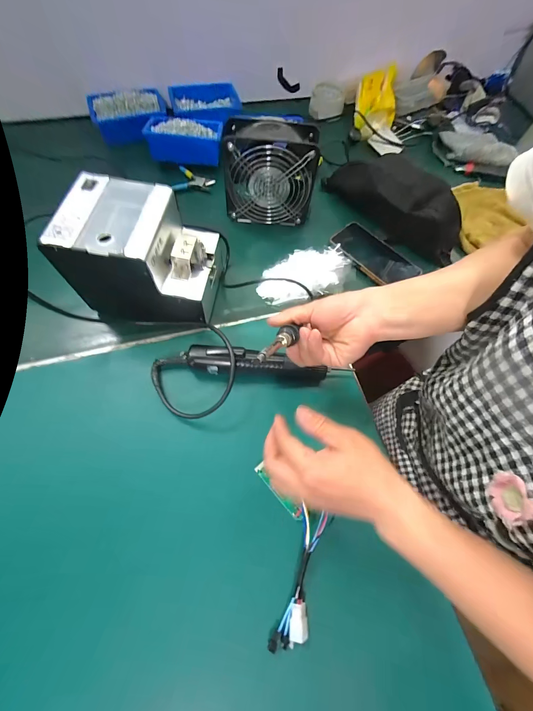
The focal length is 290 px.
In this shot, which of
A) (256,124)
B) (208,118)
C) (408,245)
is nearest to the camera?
(256,124)

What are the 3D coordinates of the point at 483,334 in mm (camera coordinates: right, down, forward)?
(205, -20, 270)

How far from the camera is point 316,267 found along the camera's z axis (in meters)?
0.493

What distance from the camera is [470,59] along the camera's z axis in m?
1.068

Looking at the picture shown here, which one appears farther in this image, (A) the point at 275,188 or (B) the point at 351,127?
(B) the point at 351,127

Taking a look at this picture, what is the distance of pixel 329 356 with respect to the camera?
0.293 metres

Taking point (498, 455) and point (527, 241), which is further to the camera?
point (527, 241)

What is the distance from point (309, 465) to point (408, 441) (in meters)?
0.338

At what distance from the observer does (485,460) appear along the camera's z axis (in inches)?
9.97

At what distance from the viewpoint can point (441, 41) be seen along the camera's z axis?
99.7 centimetres

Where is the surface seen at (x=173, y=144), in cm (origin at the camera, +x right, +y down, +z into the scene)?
(-18.2, -41.1, 55.6)

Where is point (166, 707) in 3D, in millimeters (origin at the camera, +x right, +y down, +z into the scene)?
(-108, 377, 307)

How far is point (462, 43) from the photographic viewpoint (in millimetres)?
1003

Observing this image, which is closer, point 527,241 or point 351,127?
point 527,241

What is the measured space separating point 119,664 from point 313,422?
1.218 feet

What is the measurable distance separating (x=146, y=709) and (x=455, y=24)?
1768 mm

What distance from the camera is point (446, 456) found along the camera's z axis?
0.312 m

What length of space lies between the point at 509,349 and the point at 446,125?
0.817 meters

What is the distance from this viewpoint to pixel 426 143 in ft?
2.264

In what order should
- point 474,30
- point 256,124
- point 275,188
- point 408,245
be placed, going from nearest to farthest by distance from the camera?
1. point 256,124
2. point 275,188
3. point 408,245
4. point 474,30

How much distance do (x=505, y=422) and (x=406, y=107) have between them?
2.878ft

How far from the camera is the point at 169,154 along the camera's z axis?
1.891 ft

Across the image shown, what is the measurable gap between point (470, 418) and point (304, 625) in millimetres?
272
